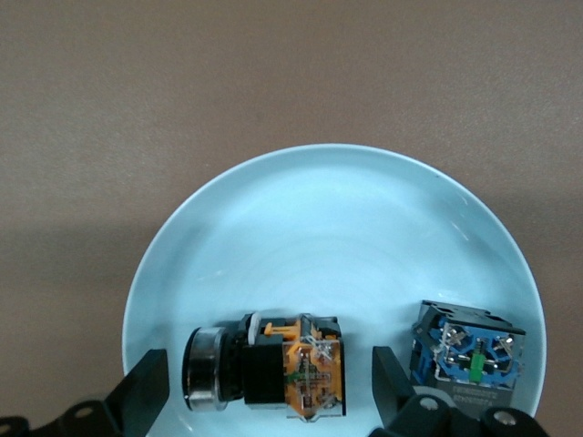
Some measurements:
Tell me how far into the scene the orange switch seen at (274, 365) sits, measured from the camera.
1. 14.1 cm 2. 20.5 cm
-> 1. 14.1 cm
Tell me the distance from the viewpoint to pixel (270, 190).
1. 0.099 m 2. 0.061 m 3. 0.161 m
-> 3. 0.161 m
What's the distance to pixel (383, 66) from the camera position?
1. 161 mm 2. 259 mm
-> 1. 161 mm
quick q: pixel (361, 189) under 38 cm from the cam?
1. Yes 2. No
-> 1. Yes
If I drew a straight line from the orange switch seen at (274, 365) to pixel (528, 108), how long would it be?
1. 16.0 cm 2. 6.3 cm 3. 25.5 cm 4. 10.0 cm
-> 1. 16.0 cm
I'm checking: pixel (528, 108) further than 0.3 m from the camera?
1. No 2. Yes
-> 1. No
